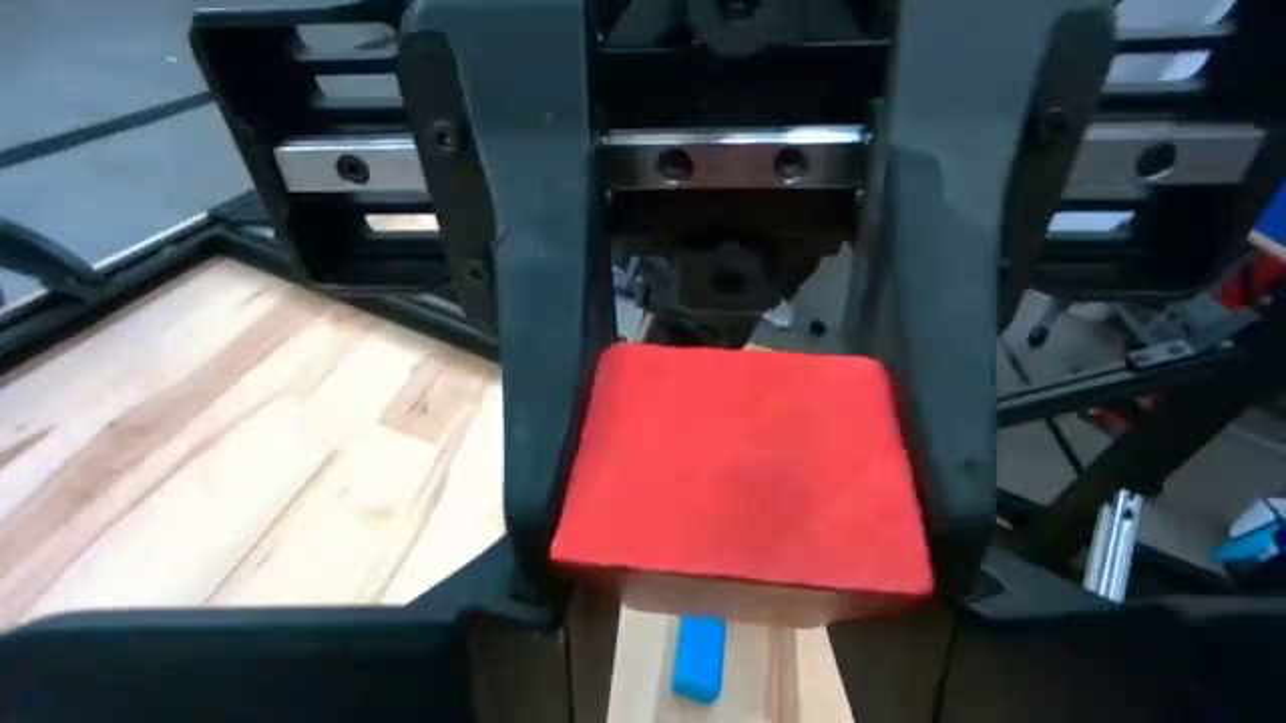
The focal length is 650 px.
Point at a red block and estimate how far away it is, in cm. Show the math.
Location: (744, 509)
Opposite edges: (571, 477), (914, 496)
Size in pixels = √((914 - 571)² + (496 - 477)²) = 344 px
True size ≈ 3.3 cm
Distance from the camera = focal length · true size / size in pixels = 650 · 3.3 / 344 = 6.2 cm
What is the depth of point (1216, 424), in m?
0.45
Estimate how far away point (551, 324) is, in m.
0.07
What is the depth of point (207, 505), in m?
0.34
